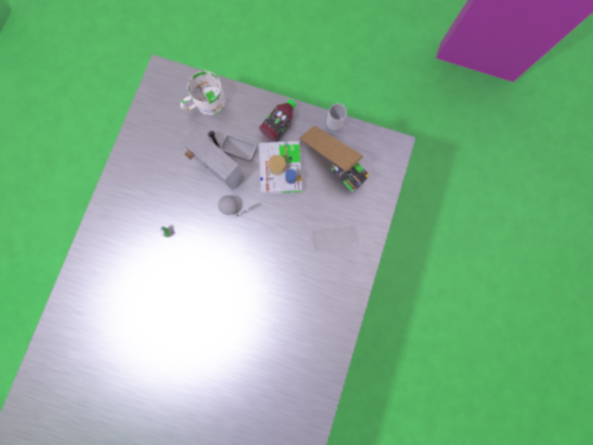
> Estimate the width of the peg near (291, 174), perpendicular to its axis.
3.2 cm
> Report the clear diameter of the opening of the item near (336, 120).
4.9 cm
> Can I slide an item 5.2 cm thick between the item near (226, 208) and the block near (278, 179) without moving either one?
Yep
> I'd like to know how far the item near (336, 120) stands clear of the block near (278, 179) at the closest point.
10.7 cm
